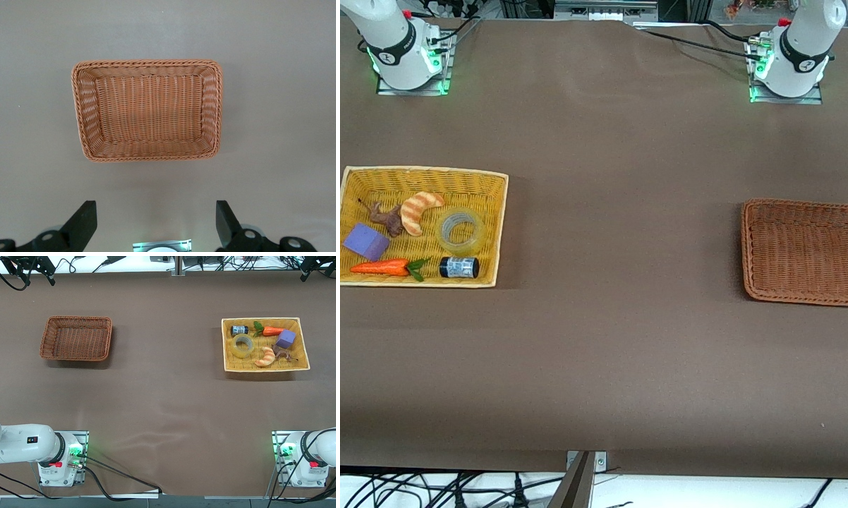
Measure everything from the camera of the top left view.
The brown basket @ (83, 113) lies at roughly 48.3 cm from the camera.
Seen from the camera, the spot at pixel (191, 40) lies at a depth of 49.9 cm.
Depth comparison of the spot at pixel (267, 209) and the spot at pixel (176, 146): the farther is the spot at pixel (267, 209).
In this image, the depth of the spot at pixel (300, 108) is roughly 56.1 cm.
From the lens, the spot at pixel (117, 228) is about 64.2 cm away.
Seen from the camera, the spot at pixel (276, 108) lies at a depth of 55.7 cm.
